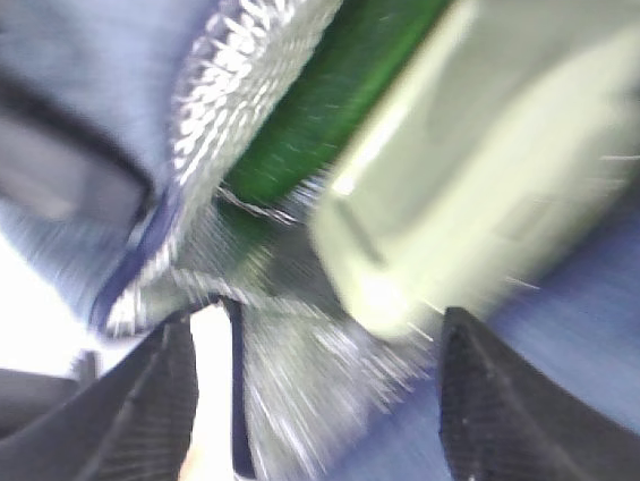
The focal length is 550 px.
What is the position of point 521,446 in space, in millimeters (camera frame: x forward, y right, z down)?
(79, 28, 29)

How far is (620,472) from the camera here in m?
0.07

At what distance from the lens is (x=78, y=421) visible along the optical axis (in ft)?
0.26

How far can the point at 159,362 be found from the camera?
3.83 inches

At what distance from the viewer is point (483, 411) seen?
0.10 m

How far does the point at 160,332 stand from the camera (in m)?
0.11

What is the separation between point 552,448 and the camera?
0.07 metres

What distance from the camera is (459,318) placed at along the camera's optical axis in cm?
11.3

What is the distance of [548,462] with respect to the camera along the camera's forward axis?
2.76 inches

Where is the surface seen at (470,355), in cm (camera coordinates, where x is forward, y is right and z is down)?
(10.0, 2.7, 2.1)

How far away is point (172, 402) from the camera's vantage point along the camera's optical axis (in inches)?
4.10
